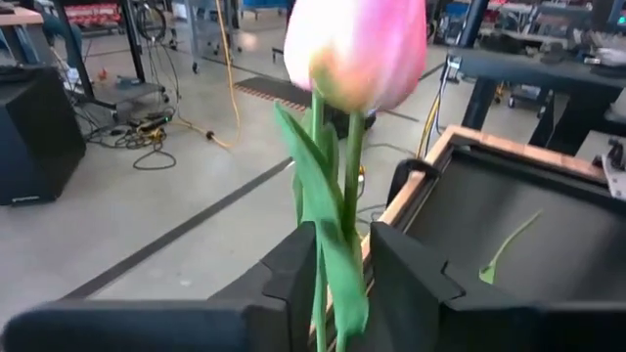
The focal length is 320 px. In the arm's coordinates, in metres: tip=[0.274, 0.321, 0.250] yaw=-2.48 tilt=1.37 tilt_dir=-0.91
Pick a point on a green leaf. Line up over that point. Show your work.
Green leaf: at (346, 284)
Spot straight below the gripper: (342, 260)
Gap right in the picture ≈ 0.002 m
Gap up in the picture ≈ -0.003 m
Picture right, in the arm's axes = (cos(yaw), sin(yaw)) = (cos(-2.48), sin(-2.48)) = (-0.789, -0.614)
Picture up, in the arm's axes = (-sin(yaw), cos(yaw)) = (0.614, -0.789)
Move = gap right × picture right + gap up × picture up = 0.002 × (-0.789, -0.614) + (-0.003) × (0.614, -0.789) = (-0.003, 0.001) m
New position = tip + move = (0.274, 0.321) + (-0.003, 0.001) = (0.271, 0.322) m
Length of the move = √((-0.003)² + 0.001²) = 0.003 m
Lined up before moving (within 0.02 m)? 0.003 < 0.02, so yes
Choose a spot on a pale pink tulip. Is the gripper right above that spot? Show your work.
Pale pink tulip: at (355, 40)
Spot straight below the gripper: (342, 260)
Gap right in the picture ≈ 0.001 m
Gap up in the picture ≈ 0.019 m
Picture right, in the arm's axes = (cos(yaw), sin(yaw)) = (cos(-2.48), sin(-2.48)) = (-0.789, -0.614)
Picture up, in the arm's axes = (-sin(yaw), cos(yaw)) = (0.614, -0.789)
Move = gap right × picture right + gap up × picture up = 0.001 × (-0.789, -0.614) + 0.019 × (0.614, -0.789) = (0.011, -0.016) m
New position = tip + move = (0.274, 0.321) + (0.011, -0.016) = (0.285, 0.305) m
Length of the move = √(0.011² + (-0.016)²) = 0.019 m
Lined up (within 0.02 m)? 0.019 < 0.02, so yes
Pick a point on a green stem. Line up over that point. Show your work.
Green stem: at (357, 118)
Spot straight below the gripper: (342, 260)
Gap right in the picture ≈ 0.004 m
Gap up in the picture ≈ 0.021 m
Picture right, in the arm's axes = (cos(yaw), sin(yaw)) = (cos(-2.48), sin(-2.48)) = (-0.789, -0.614)
Picture up, in the arm's axes = (-sin(yaw), cos(yaw)) = (0.614, -0.789)
Move = gap right × picture right + gap up × picture up = 0.004 × (-0.789, -0.614) + 0.021 × (0.614, -0.789) = (0.010, -0.019) m
New position = tip + move = (0.274, 0.321) + (0.010, -0.019) = (0.284, 0.302) m
Length of the move = √(0.010² + (-0.019)²) = 0.021 m
Lined up before moving (within 0.02 m)? 0.021 ≥ 0.02, so no
